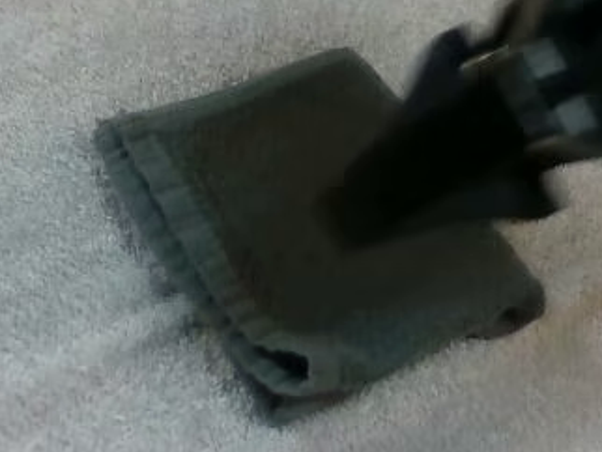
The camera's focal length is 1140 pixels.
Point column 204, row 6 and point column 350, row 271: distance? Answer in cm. approximately 12.9 centimetres
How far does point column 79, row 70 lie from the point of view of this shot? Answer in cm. approximately 44.9 centimetres
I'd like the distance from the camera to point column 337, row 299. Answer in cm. approximately 45.5 centimetres
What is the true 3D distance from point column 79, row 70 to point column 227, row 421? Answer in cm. approximately 14.7 centimetres
